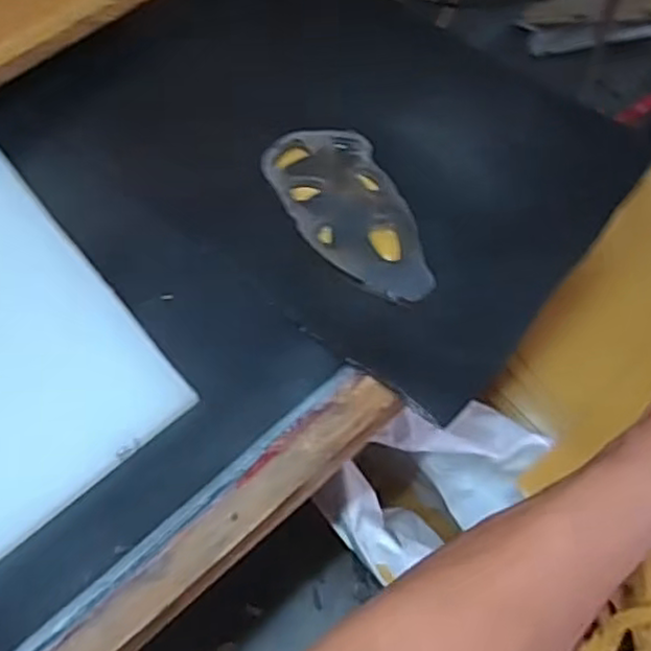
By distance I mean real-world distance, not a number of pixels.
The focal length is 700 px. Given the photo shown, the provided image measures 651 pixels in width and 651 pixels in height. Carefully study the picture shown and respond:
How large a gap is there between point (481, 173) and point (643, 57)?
1.364 metres

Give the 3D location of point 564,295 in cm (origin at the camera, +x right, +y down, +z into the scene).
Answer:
(62.6, -8.1, 183.1)

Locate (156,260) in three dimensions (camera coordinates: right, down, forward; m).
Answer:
(-0.177, -0.069, 0.737)

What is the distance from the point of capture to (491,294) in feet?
2.297

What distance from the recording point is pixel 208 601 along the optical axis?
1355 millimetres

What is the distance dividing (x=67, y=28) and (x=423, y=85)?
399mm

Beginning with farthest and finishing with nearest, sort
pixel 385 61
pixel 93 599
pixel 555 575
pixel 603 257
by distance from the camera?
1. pixel 603 257
2. pixel 385 61
3. pixel 93 599
4. pixel 555 575

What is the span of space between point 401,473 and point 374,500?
1.344 ft

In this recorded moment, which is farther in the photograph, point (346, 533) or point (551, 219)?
point (346, 533)

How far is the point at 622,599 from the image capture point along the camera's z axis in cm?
65.8

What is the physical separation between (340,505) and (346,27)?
1.981ft

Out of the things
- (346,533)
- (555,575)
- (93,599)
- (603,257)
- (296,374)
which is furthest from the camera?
(603,257)

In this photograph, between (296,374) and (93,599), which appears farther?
(296,374)

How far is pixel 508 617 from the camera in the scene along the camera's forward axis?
0.313 meters

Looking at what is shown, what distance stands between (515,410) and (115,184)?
30.01 inches

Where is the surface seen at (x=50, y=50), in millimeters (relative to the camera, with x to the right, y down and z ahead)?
(-305, -305, 759)

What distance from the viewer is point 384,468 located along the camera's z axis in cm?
140.3

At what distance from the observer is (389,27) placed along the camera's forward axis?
2.459 feet

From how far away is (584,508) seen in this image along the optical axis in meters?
0.342

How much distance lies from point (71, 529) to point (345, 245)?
351 millimetres

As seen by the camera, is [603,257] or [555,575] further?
[603,257]

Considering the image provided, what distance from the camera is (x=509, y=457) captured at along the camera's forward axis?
3.483 ft

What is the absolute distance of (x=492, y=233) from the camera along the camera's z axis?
0.711m
